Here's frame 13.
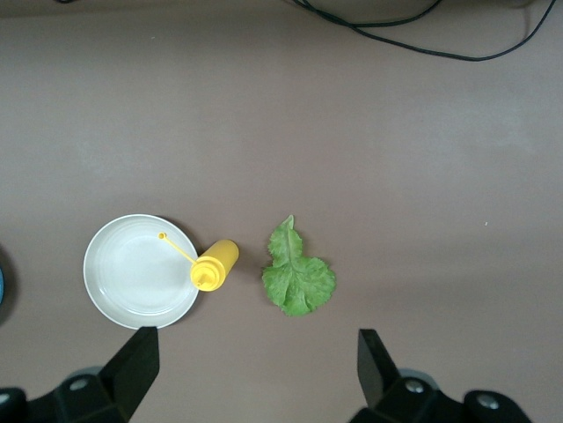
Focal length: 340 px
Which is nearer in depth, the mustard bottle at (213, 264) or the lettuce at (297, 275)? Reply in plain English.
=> For the mustard bottle at (213, 264) versus the lettuce at (297, 275), closer to the camera is the mustard bottle.
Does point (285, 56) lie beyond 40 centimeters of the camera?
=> Yes.
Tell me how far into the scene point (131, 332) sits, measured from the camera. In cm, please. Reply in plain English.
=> Along the camera's viewing axis, point (131, 332) is 60.2 centimeters out.
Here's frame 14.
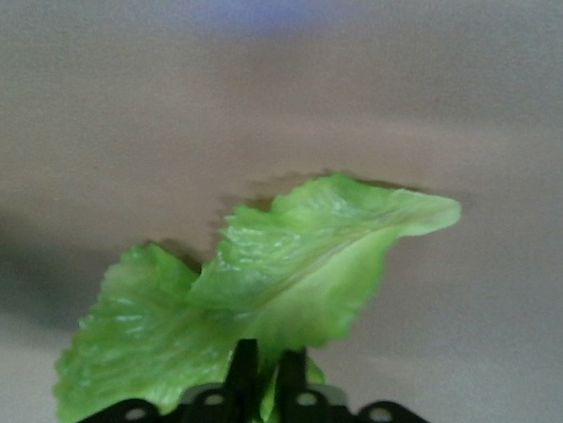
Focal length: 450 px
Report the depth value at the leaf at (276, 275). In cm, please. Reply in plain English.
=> In this image, the depth of the leaf at (276, 275) is roughly 14.8 centimeters.
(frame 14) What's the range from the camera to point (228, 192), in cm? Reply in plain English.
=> The camera sees point (228, 192) at a depth of 14.5 centimeters.
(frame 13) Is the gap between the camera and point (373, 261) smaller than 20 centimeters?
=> No.
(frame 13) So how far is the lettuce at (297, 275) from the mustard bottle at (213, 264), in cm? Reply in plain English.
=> The real-world distance between the lettuce at (297, 275) and the mustard bottle at (213, 264) is approximately 17.8 centimeters.
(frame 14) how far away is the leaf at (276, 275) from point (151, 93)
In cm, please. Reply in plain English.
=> The distance from point (151, 93) to the leaf at (276, 275) is 6.8 centimeters.
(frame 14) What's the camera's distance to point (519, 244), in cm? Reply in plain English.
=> From where the picture was taken, point (519, 244) is about 14.8 centimeters away.
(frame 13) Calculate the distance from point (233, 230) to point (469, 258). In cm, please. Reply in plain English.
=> Measured point to point, point (233, 230) and point (469, 258) are 40.9 centimeters apart.
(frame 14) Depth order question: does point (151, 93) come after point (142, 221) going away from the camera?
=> No.
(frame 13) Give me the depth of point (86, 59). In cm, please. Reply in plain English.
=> The z-distance from the camera to point (86, 59) is 56.0 centimeters.
